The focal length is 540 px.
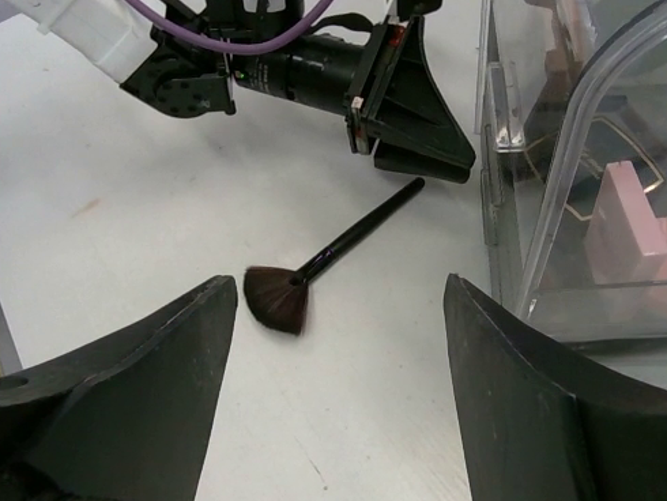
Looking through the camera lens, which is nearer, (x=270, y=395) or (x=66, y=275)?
(x=270, y=395)

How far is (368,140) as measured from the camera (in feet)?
1.339

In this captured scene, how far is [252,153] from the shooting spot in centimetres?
54.0

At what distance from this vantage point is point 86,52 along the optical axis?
1.288 feet

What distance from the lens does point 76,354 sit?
0.311 ft

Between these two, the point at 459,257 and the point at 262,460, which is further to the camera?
the point at 459,257

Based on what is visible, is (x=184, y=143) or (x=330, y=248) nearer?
(x=330, y=248)

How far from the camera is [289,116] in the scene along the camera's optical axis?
559mm

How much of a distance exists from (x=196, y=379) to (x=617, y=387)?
8.5 cm

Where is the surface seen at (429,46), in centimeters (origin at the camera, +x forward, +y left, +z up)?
(57.8, -10.6, 22.6)

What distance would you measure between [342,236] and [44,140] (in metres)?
0.376

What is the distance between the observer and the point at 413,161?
421 millimetres

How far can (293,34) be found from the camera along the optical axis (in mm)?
388

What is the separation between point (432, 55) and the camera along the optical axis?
570 mm

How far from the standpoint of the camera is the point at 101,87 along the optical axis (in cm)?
63.5

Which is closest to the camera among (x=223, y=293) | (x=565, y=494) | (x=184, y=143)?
(x=565, y=494)

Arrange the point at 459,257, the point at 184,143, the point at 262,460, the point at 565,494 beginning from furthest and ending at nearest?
the point at 184,143 > the point at 459,257 > the point at 262,460 > the point at 565,494

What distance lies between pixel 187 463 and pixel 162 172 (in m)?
0.471

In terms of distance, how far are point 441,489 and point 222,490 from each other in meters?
0.151

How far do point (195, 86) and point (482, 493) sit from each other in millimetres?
381

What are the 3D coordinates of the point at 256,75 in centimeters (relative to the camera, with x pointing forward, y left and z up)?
(42.5, 6.1, 14.0)

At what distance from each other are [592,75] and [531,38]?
8.05 inches

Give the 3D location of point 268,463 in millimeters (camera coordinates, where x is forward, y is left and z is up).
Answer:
(383, 45, -150)
